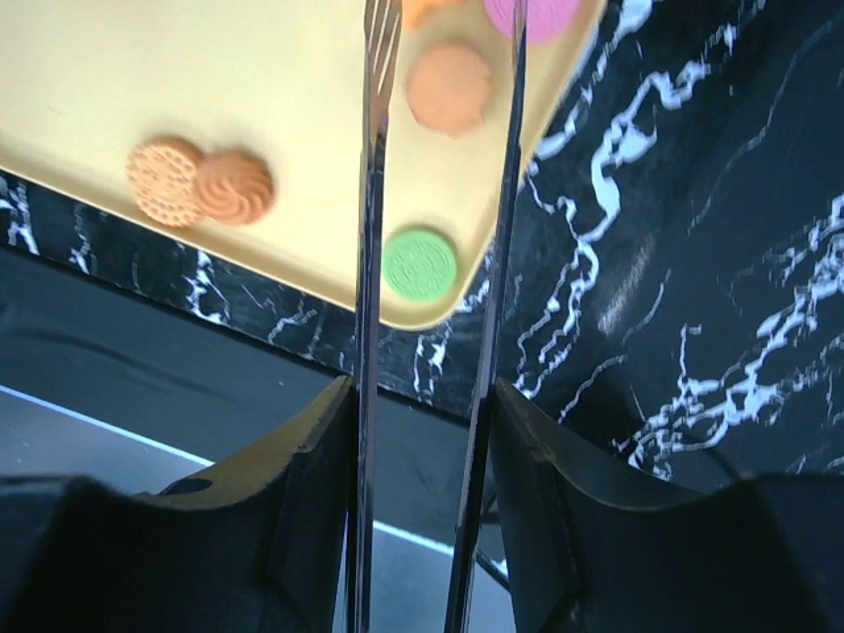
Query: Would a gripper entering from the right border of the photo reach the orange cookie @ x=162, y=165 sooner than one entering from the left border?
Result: no
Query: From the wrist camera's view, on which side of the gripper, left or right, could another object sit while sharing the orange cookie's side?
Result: left
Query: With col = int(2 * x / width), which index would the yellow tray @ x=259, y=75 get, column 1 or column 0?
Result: column 0
